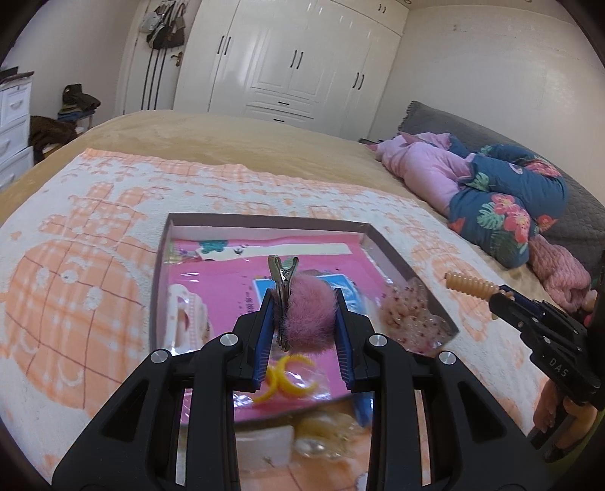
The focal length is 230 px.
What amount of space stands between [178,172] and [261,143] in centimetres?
44.7

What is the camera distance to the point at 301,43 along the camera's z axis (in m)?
1.835

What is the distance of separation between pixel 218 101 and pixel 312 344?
260.6cm

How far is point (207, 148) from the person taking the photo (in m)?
0.595

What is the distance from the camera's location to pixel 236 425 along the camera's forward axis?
0.099 m

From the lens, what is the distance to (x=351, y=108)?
2.449 metres

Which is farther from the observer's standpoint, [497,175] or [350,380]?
[497,175]

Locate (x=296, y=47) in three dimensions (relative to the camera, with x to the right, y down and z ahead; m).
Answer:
(-0.059, -2.063, 1.855)

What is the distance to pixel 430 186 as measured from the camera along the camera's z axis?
77.9 cm

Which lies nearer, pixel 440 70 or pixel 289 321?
pixel 289 321

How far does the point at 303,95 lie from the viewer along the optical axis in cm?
223.4

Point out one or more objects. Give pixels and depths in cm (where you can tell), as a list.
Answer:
- speckled clear clip (410,314)
- pink fluffy pom-pom hair clip (308,315): 9.6 cm
- pink book (227,276): 24.3 cm
- clear bag (289,380)
- shallow cardboard box (391,252): 33.2 cm

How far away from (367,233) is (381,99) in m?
2.873

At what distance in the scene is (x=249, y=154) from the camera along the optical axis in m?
0.637

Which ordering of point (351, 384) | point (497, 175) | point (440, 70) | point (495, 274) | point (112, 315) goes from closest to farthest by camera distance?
point (351, 384) → point (112, 315) → point (495, 274) → point (497, 175) → point (440, 70)

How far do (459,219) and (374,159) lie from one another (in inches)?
32.70

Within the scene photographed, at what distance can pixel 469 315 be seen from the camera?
295 millimetres

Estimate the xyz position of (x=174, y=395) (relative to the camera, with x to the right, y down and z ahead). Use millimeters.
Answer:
(-43, 52, 57)
